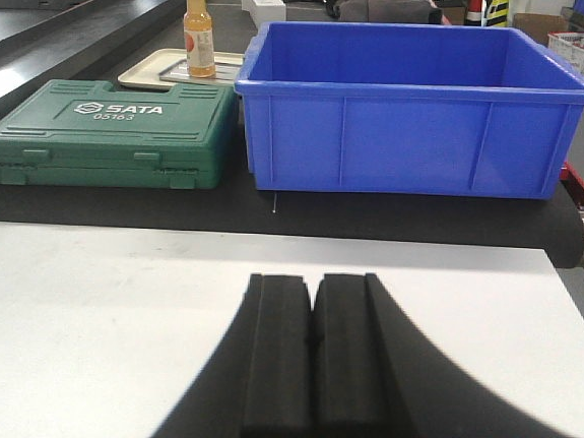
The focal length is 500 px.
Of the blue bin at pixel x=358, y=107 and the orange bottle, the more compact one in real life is the orange bottle.
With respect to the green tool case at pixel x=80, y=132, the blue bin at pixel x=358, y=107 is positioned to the right in the frame.
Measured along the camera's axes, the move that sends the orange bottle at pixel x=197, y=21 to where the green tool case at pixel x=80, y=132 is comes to 8.6 centimeters left, 27.1 centimeters down and 35.7 centimeters back.
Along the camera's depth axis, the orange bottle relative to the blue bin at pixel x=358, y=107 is farther.
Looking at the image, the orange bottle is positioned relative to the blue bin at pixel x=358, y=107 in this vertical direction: up.
